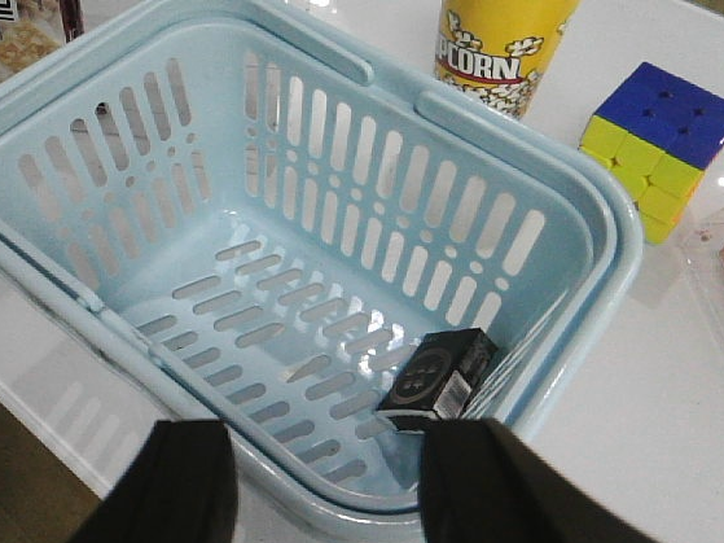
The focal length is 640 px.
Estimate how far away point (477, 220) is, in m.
0.374
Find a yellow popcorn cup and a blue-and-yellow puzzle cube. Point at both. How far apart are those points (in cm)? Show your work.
Yellow popcorn cup: at (495, 44), depth ≈ 49.5 cm
Blue-and-yellow puzzle cube: at (657, 132), depth ≈ 47.6 cm
Offset in the image plane ≈ 13.5 cm
Depth offset = 49.5 − 47.6 = 1.9 cm
Straight-line distance = √(offset in the image plane² + depth offset²) = √(13.5² + 1.9²) = 13.6 cm
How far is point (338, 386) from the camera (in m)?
0.448
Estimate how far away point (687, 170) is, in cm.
46.3
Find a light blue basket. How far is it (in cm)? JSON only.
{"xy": [245, 201], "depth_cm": 52.0}
